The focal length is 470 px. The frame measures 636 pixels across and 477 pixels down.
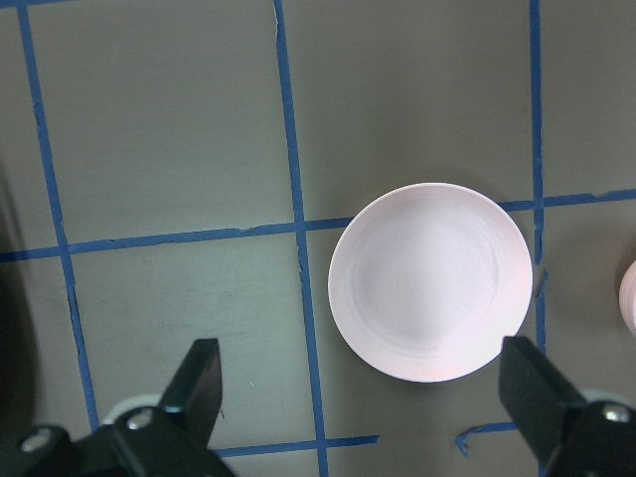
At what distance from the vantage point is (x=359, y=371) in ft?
1.600

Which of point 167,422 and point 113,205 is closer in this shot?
point 167,422

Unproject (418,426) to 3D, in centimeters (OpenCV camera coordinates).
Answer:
(9.9, 20.4, 49.8)

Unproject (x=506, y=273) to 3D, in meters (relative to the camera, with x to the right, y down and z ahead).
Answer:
(0.179, 0.037, 0.461)

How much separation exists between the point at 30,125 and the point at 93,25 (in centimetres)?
11.4

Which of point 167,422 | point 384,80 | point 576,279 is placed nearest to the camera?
point 167,422

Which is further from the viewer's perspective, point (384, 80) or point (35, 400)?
point (35, 400)

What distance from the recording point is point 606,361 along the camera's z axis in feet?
1.606

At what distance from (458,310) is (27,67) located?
1.579ft

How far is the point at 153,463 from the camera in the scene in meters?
0.084

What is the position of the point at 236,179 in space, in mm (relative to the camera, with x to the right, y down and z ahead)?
(-88, -56, 456)

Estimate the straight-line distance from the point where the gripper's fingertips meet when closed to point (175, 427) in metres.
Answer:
0.074

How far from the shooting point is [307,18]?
1.424 ft

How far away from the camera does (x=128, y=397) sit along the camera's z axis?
489 mm

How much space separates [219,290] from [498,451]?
1.137ft

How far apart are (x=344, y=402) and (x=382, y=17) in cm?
38.7

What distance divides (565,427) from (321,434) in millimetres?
429

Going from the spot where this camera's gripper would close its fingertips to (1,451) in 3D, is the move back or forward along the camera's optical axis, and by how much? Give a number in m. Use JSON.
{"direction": "back", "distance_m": 0.064}

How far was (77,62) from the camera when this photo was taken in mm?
437

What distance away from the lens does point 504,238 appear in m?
0.450

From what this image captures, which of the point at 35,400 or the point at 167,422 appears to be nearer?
the point at 167,422

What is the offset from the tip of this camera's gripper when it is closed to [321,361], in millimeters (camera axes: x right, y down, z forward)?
(-16, 91, 326)

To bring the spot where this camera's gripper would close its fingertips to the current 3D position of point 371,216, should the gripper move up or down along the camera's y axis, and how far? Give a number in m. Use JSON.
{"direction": "up", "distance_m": 0.058}

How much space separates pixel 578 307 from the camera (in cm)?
48.0

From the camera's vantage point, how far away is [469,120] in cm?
45.0

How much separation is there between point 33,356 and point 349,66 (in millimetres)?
434

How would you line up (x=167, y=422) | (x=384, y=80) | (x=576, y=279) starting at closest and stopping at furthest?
(x=167, y=422)
(x=384, y=80)
(x=576, y=279)
